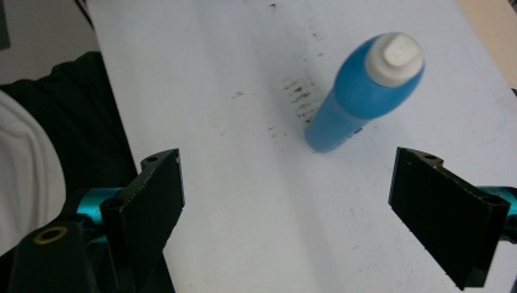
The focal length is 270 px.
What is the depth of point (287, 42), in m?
0.38
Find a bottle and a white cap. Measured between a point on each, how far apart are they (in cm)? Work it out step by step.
Bottle: at (379, 75), depth ≈ 16.5 cm
White cap: at (395, 53), depth ≈ 15.3 cm
Gap in the image plane ≈ 1.0 cm
Depth gap = 16.5 - 15.3 = 1.2 cm
Straight-line distance = √(gap in the image plane² + depth gap²) = √(1.0² + 1.2²) = 1.6 cm
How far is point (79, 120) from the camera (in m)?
0.37
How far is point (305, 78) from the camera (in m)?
0.36
